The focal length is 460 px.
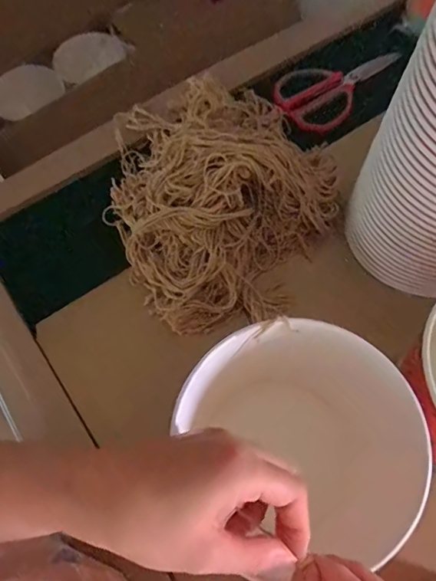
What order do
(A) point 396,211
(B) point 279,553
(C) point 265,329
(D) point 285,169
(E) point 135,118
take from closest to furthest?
(B) point 279,553 < (C) point 265,329 < (A) point 396,211 < (D) point 285,169 < (E) point 135,118

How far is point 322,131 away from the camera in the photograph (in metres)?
0.561

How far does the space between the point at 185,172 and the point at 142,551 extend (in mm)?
340

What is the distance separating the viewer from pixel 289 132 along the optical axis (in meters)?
0.544

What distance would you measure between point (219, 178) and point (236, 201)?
0.027m

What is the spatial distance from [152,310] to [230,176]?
15.5 centimetres

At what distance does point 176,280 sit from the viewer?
460 millimetres

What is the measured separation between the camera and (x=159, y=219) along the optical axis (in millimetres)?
457

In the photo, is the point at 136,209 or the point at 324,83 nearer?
the point at 136,209

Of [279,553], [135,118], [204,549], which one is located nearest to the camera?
[204,549]

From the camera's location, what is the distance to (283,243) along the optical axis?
490 mm

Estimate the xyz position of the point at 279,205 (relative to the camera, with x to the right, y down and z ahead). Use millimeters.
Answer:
(63, -88, 475)

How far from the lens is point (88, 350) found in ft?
1.519

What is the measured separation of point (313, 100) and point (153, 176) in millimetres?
241

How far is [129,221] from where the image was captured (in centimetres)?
49.5

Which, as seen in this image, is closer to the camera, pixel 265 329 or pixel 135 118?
pixel 265 329

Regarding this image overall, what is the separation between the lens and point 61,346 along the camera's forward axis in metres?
0.461

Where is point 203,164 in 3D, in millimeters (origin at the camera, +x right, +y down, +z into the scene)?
(-14, -123, 447)

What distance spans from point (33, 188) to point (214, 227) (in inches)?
8.90

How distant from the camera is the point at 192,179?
0.454m

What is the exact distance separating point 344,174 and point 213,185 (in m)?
0.151

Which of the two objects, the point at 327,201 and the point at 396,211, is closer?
the point at 396,211

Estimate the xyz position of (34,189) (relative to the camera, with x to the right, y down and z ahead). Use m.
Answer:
(-0.208, -0.114, 0.522)
